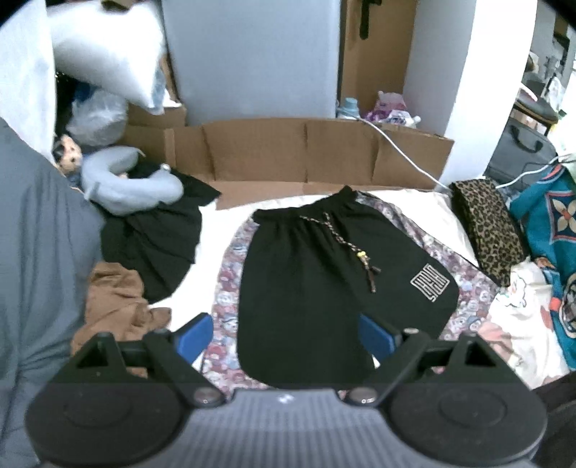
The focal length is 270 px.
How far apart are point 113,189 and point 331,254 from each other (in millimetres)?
507

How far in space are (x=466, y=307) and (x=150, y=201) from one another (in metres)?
0.753

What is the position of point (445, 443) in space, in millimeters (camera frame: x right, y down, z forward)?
(33, 40, 37)

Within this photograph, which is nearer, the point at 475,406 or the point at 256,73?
the point at 475,406

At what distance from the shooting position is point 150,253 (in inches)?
21.24

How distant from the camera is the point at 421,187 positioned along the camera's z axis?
0.716 meters

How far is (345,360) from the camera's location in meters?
0.455

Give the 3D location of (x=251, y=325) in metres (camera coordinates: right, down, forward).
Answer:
(-0.069, 0.142, 0.505)

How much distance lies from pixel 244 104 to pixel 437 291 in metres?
0.659

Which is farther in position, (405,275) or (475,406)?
(405,275)

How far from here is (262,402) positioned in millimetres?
57

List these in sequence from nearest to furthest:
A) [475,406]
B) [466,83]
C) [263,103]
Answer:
1. [475,406]
2. [466,83]
3. [263,103]

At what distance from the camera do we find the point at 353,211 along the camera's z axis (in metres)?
0.649

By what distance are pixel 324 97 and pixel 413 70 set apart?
0.326 meters

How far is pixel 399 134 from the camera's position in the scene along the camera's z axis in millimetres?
595

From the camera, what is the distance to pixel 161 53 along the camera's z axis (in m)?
0.452

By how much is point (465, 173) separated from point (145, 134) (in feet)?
3.073

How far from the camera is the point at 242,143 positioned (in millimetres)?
676

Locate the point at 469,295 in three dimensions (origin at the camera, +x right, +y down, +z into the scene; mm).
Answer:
(419, 95, 501)

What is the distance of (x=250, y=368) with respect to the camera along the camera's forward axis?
0.458 metres

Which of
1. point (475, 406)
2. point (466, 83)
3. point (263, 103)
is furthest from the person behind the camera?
point (263, 103)

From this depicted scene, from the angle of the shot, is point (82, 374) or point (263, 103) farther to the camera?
point (263, 103)

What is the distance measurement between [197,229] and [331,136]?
42.5 centimetres
